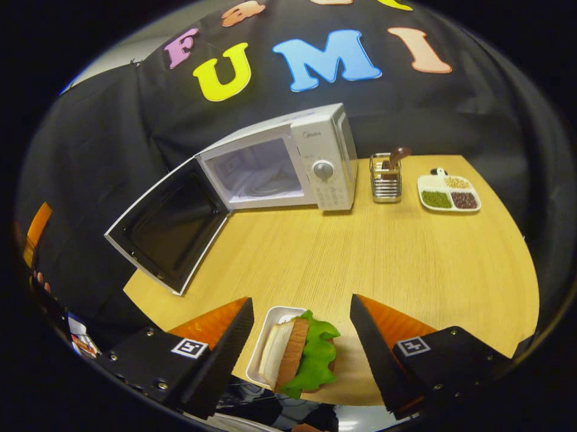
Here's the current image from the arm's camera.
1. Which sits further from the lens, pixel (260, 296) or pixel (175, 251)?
pixel (175, 251)
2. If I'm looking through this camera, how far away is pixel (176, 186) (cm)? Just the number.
42.9
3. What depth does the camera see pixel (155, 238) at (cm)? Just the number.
36.0
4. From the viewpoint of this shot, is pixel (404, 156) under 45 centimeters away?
Yes
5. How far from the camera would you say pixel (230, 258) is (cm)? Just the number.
44.3
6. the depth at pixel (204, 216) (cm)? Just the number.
50.9
